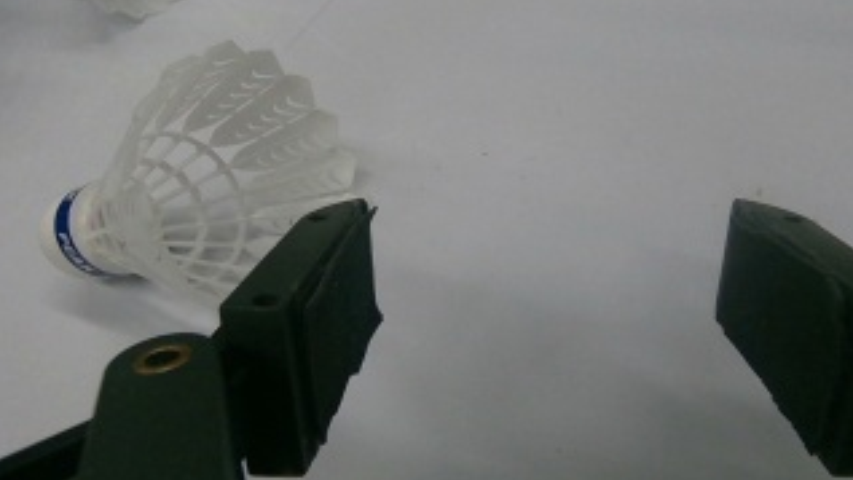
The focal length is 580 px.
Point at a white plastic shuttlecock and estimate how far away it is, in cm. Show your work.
Location: (232, 162)
Edges: (79, 272), (311, 93)
Size in pixels = √((311 - 79)² + (272 - 93)²) = 293 px
Real size ≈ 7.5 cm
Distance = focal length · real size / size in pixels = 580 · 7.5 / 293 = 14.8 cm
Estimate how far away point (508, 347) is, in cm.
13.1
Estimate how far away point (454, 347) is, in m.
0.133
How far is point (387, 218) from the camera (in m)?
0.160
